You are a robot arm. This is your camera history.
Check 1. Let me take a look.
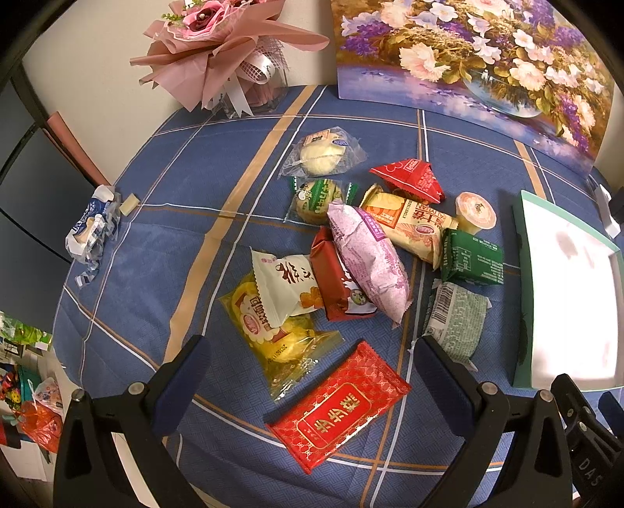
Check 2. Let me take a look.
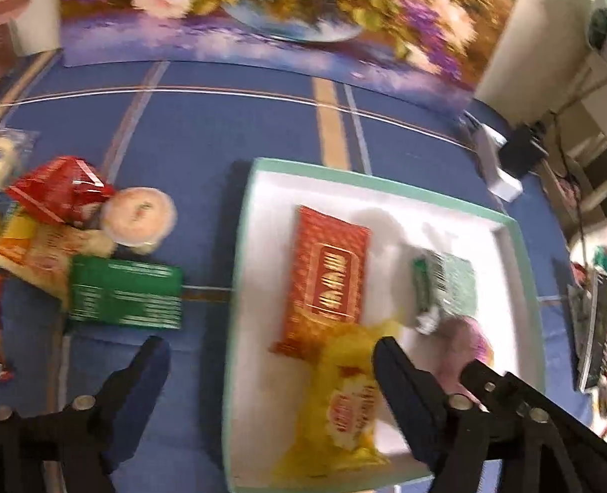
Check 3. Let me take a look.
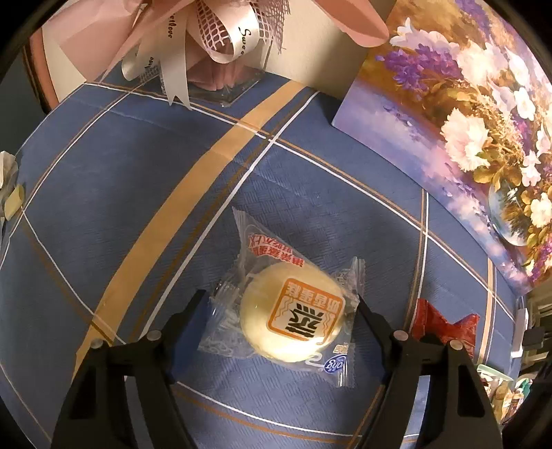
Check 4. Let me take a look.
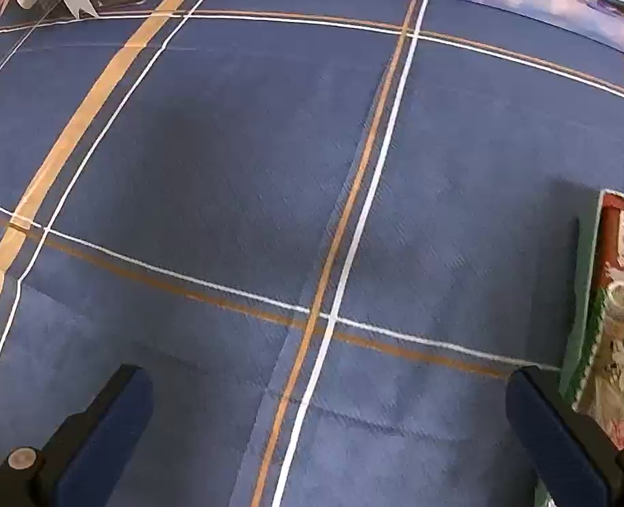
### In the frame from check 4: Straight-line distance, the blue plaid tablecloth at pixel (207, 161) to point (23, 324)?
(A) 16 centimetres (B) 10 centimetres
A

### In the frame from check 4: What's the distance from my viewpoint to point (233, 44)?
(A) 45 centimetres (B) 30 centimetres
B

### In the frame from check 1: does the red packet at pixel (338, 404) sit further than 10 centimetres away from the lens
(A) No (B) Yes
B

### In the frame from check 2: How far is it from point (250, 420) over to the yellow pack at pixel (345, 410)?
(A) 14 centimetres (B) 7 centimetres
B

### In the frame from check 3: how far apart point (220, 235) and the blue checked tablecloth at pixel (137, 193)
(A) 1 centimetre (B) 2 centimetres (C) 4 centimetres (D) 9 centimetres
D

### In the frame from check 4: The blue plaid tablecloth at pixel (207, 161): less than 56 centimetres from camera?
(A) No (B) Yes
B

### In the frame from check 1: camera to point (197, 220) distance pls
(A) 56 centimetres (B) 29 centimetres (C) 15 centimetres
B

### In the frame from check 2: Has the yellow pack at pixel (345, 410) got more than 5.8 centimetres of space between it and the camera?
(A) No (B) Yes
B

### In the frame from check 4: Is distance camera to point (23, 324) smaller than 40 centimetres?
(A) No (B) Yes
B

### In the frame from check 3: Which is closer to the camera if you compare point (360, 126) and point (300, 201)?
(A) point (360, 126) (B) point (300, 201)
B

